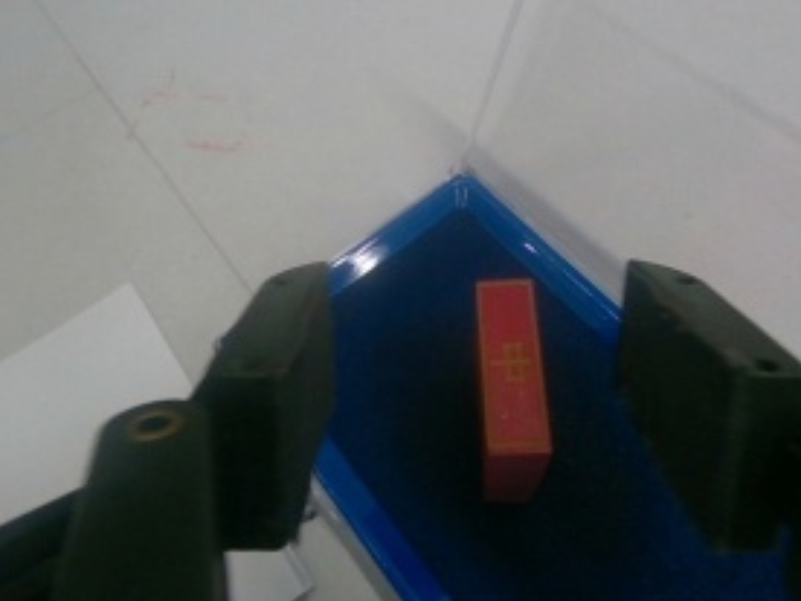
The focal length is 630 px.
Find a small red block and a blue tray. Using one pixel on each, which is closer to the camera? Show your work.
Small red block: at (518, 442), depth ≈ 10.2 cm
Blue tray: at (593, 555), depth ≈ 13.0 cm
Comparison: 10.2 < 13.0
Closer to the camera: small red block
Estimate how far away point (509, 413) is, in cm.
10.5
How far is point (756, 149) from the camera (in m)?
0.199
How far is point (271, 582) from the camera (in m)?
0.145
